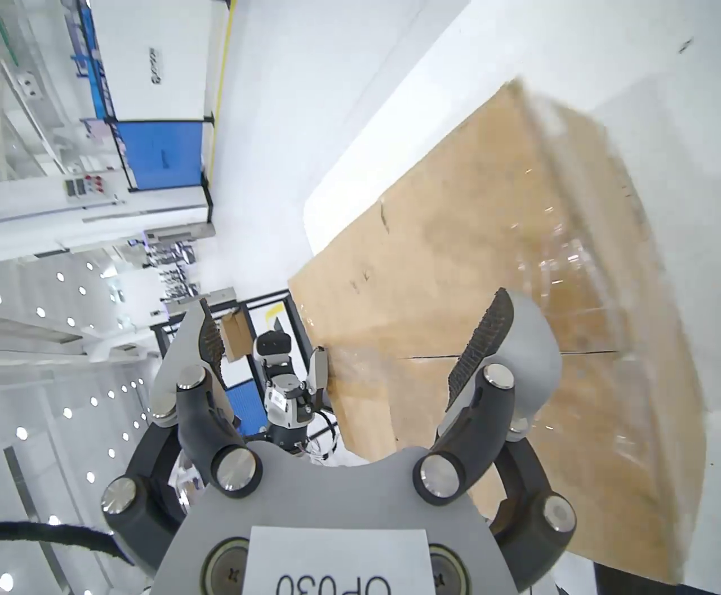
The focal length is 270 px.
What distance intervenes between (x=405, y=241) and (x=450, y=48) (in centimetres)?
24.0

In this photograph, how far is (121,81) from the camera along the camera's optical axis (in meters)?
2.377

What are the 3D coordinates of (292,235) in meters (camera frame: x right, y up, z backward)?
(-0.455, 0.399, -2.266)

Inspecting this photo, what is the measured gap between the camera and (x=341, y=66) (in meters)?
1.289

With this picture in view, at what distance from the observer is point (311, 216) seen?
0.586 metres

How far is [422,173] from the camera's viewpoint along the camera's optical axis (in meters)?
0.156

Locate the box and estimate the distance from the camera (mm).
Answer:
[450, 226], 151 mm

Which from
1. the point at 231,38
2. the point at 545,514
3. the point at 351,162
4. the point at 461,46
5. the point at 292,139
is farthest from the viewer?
the point at 231,38

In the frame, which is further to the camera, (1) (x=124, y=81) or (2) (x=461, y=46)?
(1) (x=124, y=81)

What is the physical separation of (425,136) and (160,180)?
4459 mm

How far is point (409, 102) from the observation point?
317mm

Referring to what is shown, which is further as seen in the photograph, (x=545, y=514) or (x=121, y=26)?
(x=121, y=26)

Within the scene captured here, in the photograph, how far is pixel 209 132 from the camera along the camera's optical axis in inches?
131.31

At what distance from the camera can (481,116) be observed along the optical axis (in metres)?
0.121

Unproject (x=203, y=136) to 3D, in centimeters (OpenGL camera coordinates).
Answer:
(-179.1, 184.6, -331.1)

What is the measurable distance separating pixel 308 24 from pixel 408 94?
1.627m

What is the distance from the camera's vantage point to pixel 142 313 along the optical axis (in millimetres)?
4643

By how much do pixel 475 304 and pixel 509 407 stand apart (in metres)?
0.089
